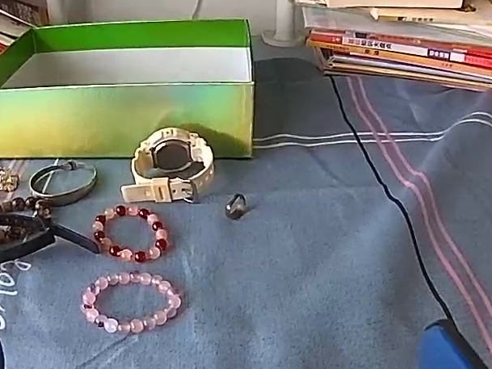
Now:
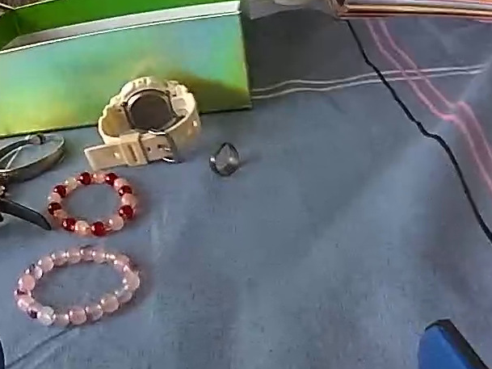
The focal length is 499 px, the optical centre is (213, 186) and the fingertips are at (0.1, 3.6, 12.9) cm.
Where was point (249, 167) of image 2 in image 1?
[253, 213]
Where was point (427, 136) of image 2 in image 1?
[391, 199]
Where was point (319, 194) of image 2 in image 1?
[307, 241]
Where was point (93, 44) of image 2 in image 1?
[122, 89]
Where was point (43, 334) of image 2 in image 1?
[110, 339]
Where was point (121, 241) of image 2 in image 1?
[159, 267]
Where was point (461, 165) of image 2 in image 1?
[414, 227]
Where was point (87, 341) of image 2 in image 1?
[146, 345]
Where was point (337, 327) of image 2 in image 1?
[323, 346]
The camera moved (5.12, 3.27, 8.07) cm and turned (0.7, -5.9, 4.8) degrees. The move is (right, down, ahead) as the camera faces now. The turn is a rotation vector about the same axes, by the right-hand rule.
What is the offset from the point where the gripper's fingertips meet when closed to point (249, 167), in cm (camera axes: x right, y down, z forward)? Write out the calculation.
Match in image 1: (253, 213)
Lens distortion: small
With the camera's turn undone = (253, 213) rotated by (-0.7, 5.9, -4.8) degrees = (308, 214)
Disparity in x = 308 − 249 = 59 px
Pixels from centre = 308 − 213 = 95 px
Depth = (focal length × move right − pixels from centre × move ahead) / disparity = (499 × 5.12 − 95 × 8.07) / 59 = (2554.88 − 766.65) / 59 = 1788.23 / 59 = 30.3 cm
Right of the camera = (x − centre x) × depth / focal length = (249 − 213) × 30.3 / 499 = 2.2 cm
Down from the camera = (y − centre y) × depth / focal length = (167 − 186) × 30.3 / 499 = -1.2 cm
Offset = (right, down, depth) − fingertips = (2.2, -1.2, 30.3) − (0.1, 3.6, 12.9) = (2.1, -4.8, 17.4) cm
Is that point where the fingertips would close? no
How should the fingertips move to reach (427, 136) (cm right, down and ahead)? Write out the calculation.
Match in image 1: (391, 199)
Lens distortion: too large to triangulate
Depth ≈ 29.3 cm
Right of the camera ≈ 13.5 cm
Down from the camera ≈ -3.2 cm
Offset = (right, down, depth) − fingertips = (13.5, -3.2, 29.3) − (0.1, 3.6, 12.9) = (13.4, -6.8, 16.4) cm
Is that point where the fingertips would close? no
